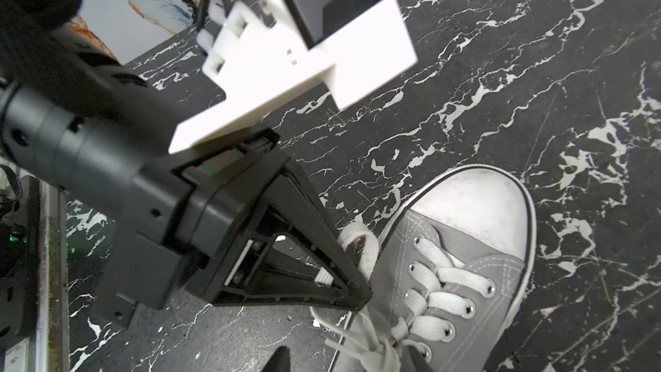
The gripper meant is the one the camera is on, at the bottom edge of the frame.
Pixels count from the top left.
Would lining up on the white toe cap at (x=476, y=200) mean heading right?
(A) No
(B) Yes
(B) Yes
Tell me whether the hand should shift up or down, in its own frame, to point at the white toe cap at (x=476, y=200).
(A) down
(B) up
(B) up
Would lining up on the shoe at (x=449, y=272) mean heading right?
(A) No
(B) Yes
(B) Yes
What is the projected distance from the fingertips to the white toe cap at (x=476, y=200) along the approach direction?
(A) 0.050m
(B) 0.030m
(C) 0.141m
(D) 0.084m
(D) 0.084m
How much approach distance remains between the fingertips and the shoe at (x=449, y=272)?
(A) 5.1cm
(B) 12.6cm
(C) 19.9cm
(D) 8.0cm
(A) 5.1cm
